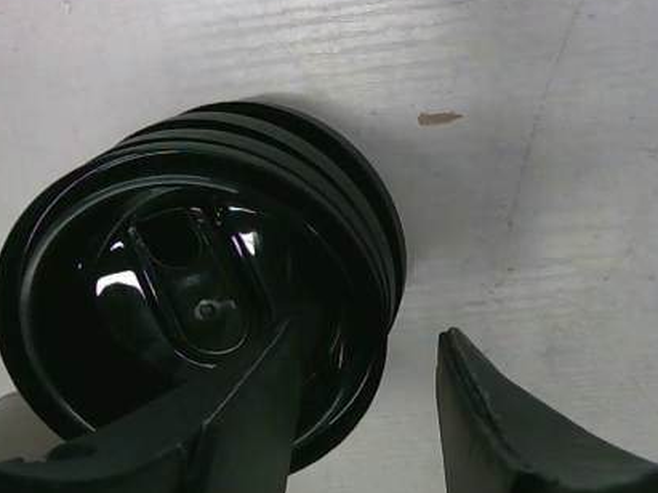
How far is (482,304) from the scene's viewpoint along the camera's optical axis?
0.197 metres

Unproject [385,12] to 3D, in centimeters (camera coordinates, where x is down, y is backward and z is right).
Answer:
(-6.4, -17.4, 1.6)

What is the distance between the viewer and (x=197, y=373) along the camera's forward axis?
16.5cm

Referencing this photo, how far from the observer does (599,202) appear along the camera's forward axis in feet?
0.582

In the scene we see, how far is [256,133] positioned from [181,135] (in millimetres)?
18

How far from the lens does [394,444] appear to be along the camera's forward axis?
22.3cm

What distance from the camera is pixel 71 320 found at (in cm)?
15.7

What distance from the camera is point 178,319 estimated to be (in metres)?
0.158

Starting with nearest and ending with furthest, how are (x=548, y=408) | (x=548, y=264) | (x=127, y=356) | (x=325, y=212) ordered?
(x=548, y=408) < (x=325, y=212) < (x=127, y=356) < (x=548, y=264)

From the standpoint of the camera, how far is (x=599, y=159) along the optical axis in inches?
6.82

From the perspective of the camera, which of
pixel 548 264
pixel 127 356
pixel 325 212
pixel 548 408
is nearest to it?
pixel 548 408

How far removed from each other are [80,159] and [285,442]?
129mm

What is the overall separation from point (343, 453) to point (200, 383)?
0.139m

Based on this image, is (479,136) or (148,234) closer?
(148,234)

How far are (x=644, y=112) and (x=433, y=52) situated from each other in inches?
2.39

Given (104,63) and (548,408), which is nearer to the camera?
(548,408)

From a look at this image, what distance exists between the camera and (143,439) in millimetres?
80

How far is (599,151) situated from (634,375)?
75 mm

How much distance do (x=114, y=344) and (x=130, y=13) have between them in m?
0.097

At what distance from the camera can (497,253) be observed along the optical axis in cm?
19.0

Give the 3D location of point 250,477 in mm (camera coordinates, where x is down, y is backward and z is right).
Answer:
(36, -98, -12)

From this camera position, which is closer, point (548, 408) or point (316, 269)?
point (548, 408)

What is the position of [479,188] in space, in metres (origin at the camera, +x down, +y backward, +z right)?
(-0.017, -0.184, 0.045)
